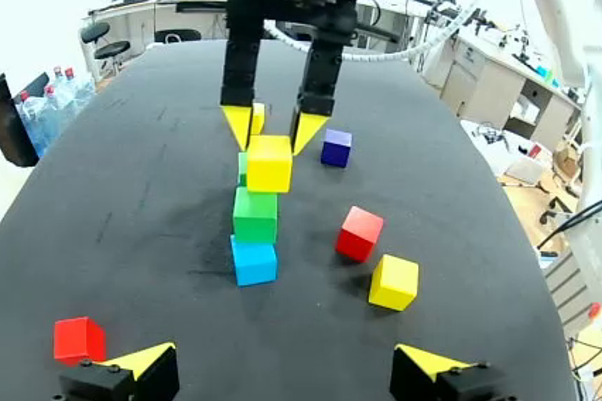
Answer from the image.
- Judging by the image, how wide do you think the red cube at (359, 233) is? Roughly is fine.
- Something like 0.03 meters.
- Not the length, the width: how wide is the green cube at (256, 213)? Roughly is fine.
- It's about 0.03 meters across.
- Determine the length of the red cube at (359, 233). Roughly is fine.
- My estimate is 0.04 meters.
- If you measured straight from the green cube at (256, 213) to the red cube at (359, 233) with a ruler, what would you get? Roughly is fine.
- The distance is about 0.09 meters.
- How far apart are the yellow cube at (397, 276) and the purple cube at (337, 141) in real space, point to point? Roughly is fine.
- I get 0.17 meters.
